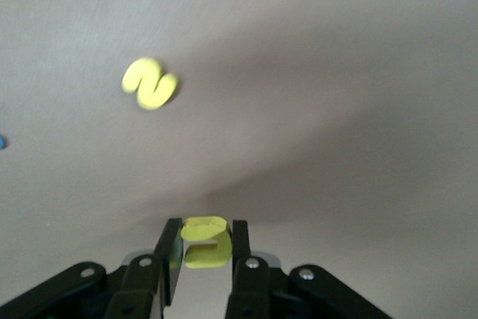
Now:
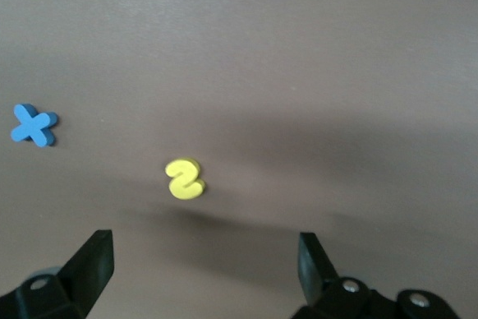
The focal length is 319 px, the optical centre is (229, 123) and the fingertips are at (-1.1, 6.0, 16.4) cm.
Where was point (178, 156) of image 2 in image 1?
[130, 62]
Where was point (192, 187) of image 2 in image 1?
[162, 85]
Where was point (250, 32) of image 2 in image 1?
out of view
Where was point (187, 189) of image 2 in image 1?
[158, 90]
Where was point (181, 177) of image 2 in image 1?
[144, 81]
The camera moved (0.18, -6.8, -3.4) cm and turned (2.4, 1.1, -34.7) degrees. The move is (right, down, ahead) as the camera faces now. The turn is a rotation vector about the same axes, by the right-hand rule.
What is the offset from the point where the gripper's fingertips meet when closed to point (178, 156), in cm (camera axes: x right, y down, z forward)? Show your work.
Match in image 1: (130, 62)
Lens distortion: small
With the camera's turn undone = (130, 62) rotated by (-2.4, -1.1, 34.7) degrees = (173, 28)
Disparity in y = 28 − 156 = -128 px
Pixels from centre = 28 − 123 = -95 px
Depth = (focal length × move down − pixels from centre × move ahead) / disparity = (319 × (-6.8) − (-95) × (-3.4)) / (-128) = (-2169.2 − 323) / (-128) = -2492.2 / (-128) = 19.5 cm
Right of the camera = (x − centre x) × depth / focal length = (178 − 229) × 19.5 / 319 = -3.1 cm
Down from the camera = (y − centre y) × depth / focal length = (156 − 123) × 19.5 / 319 = 2.0 cm
From the fingertips = (right, down, depth) − fingertips = (-3.1, 2.0, 19.5) − (-1.1, 6.0, 16.4) = (-2.0, -4.0, 3.1) cm
Between the fingers? no
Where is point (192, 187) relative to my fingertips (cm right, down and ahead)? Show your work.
Match in image 1: (162, 85)
Lens distortion: small
With the camera's turn undone = (162, 85) rotated by (-2.4, -1.1, 34.7) degrees = (186, 65)
Disparity in y = 65 − 187 = -122 px
Pixels from centre = 65 − 123 = -58 px
Depth = (focal length × move down − pixels from centre × move ahead) / disparity = (319 × (-6.8) − (-58) × (-3.4)) / (-122) = (-2169.2 − 197.2) / (-122) = -2366.4 / (-122) = 19.4 cm
Right of the camera = (x − centre x) × depth / focal length = (192 − 229) × 19.4 / 319 = -2.3 cm
Down from the camera = (y − centre y) × depth / focal length = (187 − 123) × 19.4 / 319 = 3.9 cm
From the fingertips = (right, down, depth) − fingertips = (-2.3, 3.9, 19.4) − (-1.1, 6.0, 16.4) = (-1.2, -2.1, 3.0) cm
Between the fingers? no
